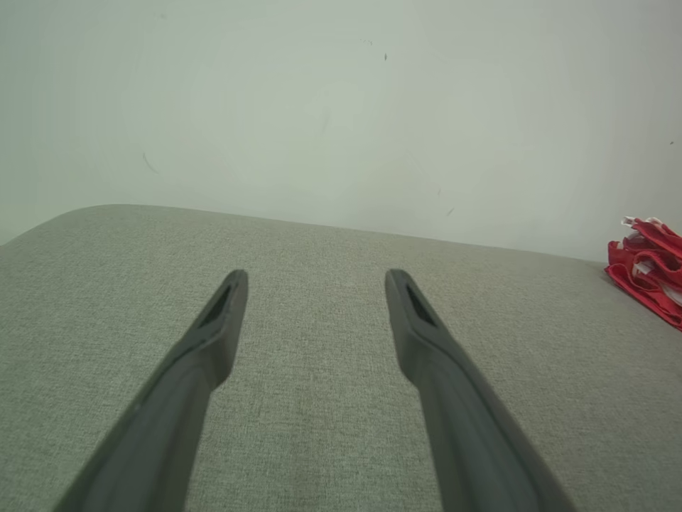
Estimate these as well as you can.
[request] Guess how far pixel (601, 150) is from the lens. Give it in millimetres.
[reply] 619 mm
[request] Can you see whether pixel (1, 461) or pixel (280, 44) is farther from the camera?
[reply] pixel (280, 44)
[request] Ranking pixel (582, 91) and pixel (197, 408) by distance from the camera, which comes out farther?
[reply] pixel (582, 91)
